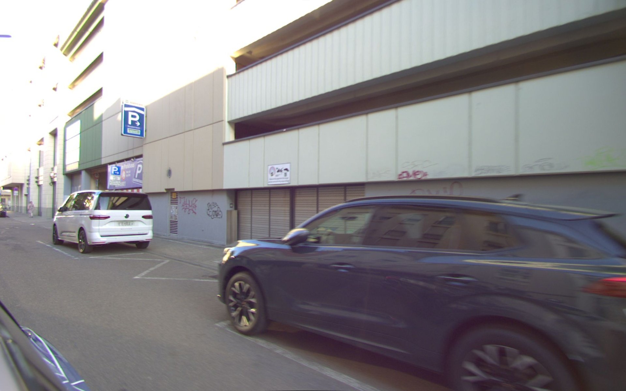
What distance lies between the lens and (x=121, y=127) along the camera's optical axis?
19231mm

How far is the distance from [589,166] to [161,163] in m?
15.1

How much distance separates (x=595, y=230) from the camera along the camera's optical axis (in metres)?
1.97

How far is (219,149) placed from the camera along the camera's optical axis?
11.8 metres

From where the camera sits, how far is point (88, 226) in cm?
951

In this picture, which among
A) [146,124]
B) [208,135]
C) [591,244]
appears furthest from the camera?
[146,124]

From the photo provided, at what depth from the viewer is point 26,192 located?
139 ft

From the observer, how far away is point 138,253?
10635mm

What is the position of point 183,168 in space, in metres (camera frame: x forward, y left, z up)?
(13.66, 5.25, 1.06)

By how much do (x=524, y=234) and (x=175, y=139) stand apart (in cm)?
1430

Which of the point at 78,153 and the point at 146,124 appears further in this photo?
the point at 78,153

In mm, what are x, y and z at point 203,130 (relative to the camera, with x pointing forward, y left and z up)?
(12637, 4080, 2406)

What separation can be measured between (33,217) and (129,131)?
106 ft

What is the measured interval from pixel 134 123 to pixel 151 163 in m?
2.12

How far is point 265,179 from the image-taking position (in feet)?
32.8

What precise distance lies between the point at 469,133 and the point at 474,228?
14.3ft

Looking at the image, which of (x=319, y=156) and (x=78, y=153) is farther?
(x=78, y=153)

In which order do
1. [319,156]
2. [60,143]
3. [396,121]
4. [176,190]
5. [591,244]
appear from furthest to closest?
[60,143] > [176,190] > [319,156] > [396,121] > [591,244]

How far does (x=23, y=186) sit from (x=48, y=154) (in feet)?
51.9

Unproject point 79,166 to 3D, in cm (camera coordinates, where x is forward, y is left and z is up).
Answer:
(2543, 1791, 215)

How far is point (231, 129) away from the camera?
470 inches

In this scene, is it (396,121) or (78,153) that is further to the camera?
(78,153)

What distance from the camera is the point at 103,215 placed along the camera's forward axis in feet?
31.5
